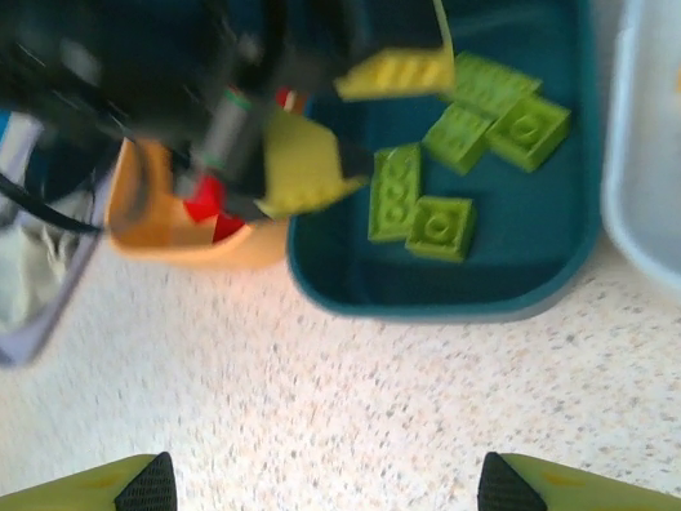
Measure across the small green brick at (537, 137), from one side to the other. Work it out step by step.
Real size ≈ 3.7 cm
Opposite edges: (510, 110), (552, 152)
Apparent size = √((552 - 510)² + (152 - 110)²) = 59 px
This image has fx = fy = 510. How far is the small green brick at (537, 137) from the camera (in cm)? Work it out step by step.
Depth = focal length × real size / apparent size = 510 × 3.7 / 59 = 32.0 cm
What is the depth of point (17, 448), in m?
0.46
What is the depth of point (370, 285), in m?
0.33
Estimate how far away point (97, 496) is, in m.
0.07
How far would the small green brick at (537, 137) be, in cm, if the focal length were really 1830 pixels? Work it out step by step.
Depth = focal length × real size / apparent size = 1830 × 3.7 / 59 = 114.8 cm
